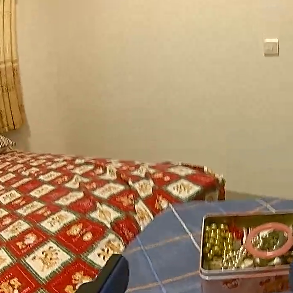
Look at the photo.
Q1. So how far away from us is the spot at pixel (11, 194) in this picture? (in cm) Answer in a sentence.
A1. In this image, the depth of the spot at pixel (11, 194) is roughly 84 centimeters.

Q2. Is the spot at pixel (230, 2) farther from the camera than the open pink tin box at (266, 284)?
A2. yes

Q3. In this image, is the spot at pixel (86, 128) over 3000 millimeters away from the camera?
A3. no

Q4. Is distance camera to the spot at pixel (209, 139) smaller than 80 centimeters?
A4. no

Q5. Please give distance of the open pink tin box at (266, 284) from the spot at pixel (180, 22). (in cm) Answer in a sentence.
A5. The actual distance between the open pink tin box at (266, 284) and the spot at pixel (180, 22) is close to 167 centimeters.

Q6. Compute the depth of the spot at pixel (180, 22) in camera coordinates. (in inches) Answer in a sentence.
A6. The camera sees the spot at pixel (180, 22) at a depth of 62 inches.

